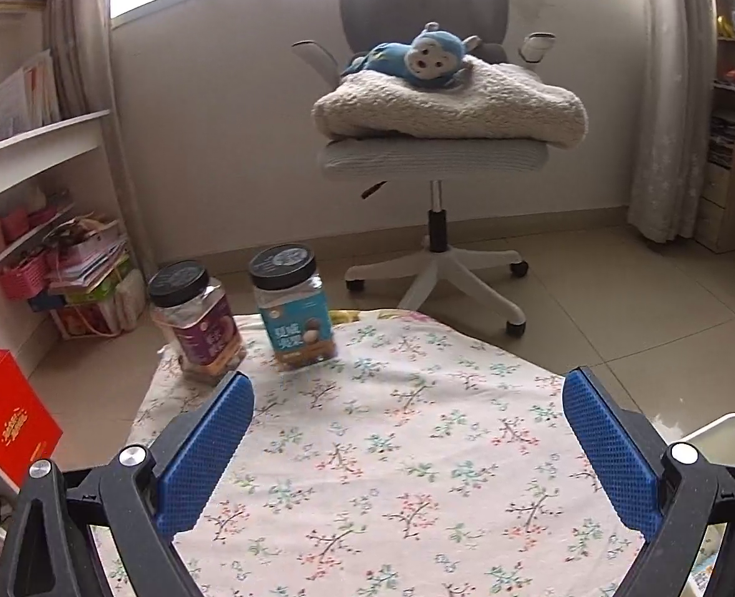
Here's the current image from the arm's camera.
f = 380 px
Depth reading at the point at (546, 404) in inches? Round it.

17 inches

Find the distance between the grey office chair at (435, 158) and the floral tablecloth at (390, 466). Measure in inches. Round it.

21 inches

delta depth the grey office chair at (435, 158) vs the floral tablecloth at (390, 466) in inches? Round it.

11 inches

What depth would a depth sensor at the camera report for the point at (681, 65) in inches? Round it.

31 inches

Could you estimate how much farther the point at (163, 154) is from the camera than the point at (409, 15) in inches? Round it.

12 inches

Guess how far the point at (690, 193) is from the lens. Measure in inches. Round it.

42 inches

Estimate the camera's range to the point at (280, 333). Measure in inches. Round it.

20 inches

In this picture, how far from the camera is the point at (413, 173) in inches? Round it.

27 inches

